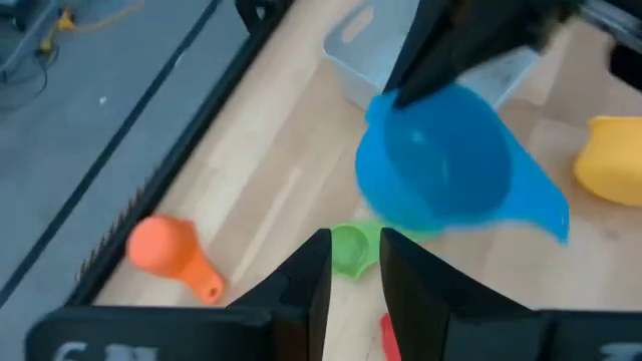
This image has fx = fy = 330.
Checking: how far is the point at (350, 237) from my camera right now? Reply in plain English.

Approximately 34.1 cm.

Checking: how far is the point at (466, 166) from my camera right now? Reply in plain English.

Approximately 17.9 cm.

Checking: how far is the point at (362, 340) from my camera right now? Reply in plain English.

Approximately 31.4 cm.

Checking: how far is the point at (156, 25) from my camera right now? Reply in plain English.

Approximately 194.9 cm.

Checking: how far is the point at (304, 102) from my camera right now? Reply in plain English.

Approximately 43.6 cm.

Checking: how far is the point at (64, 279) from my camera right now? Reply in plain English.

Approximately 141.0 cm.

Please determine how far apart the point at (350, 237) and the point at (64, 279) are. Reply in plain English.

That's roughly 162.3 cm.

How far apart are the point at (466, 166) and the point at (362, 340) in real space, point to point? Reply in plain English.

My estimate is 21.5 cm.

